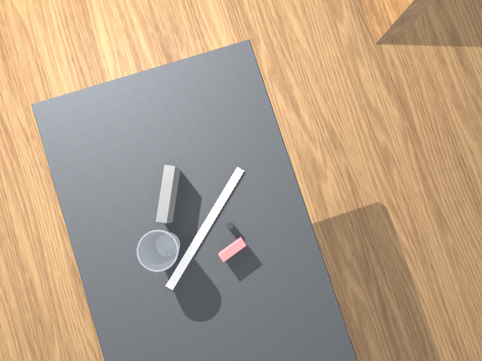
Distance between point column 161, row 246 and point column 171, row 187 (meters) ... 0.14 m
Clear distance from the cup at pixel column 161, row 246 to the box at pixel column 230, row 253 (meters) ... 0.08 m
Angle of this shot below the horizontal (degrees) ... 85 degrees
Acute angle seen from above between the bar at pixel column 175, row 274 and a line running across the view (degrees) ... 59 degrees
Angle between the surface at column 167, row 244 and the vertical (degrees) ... 90 degrees
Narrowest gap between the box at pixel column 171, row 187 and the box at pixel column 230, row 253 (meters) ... 0.12 m
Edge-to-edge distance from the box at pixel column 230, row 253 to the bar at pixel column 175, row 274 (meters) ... 0.04 m
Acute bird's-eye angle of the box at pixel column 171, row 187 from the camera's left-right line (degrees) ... 82 degrees
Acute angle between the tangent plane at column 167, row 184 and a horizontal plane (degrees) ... 0 degrees
